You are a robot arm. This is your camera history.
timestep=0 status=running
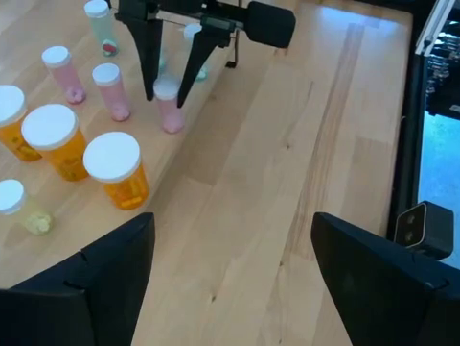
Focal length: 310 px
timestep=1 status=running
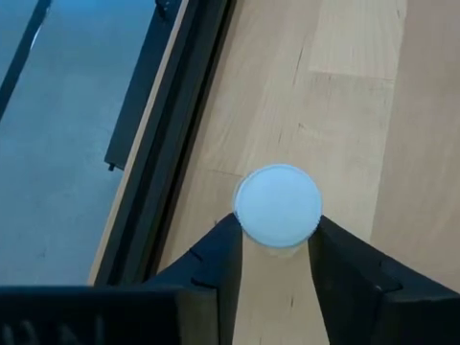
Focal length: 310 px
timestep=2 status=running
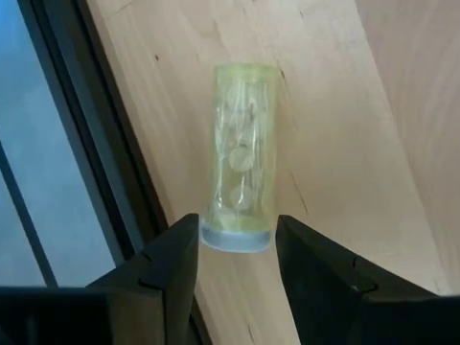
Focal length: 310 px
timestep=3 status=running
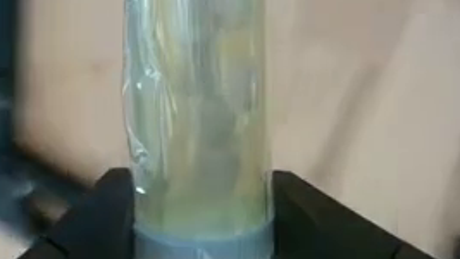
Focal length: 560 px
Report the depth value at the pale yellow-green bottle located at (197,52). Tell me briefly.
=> That's 0.092 m.
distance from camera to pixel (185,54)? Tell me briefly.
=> Depth: 0.092 m.
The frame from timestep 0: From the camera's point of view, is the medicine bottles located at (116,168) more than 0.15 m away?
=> yep
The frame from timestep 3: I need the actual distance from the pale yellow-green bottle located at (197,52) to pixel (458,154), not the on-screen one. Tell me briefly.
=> approx 0.232 m
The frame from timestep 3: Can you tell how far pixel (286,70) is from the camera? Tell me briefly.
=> Maybe 0.311 m.
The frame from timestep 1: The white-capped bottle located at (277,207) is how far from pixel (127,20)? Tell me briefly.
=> roughly 1.413 m
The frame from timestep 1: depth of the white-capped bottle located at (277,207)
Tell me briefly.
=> Its depth is about 0.095 m.
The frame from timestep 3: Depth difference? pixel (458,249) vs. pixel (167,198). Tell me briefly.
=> The gap is 0.215 m.
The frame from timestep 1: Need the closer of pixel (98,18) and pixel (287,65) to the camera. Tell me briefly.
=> Pixel (287,65) is the nearer one.
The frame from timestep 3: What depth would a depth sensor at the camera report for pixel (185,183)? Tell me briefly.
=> Looks like 0.095 m.
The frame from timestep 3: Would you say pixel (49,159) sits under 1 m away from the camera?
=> yep
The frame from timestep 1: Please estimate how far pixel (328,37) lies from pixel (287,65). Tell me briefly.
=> Roughly 0.028 m in a straight line.
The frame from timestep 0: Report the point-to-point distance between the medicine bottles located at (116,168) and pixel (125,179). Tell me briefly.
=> Close to 0.011 m.
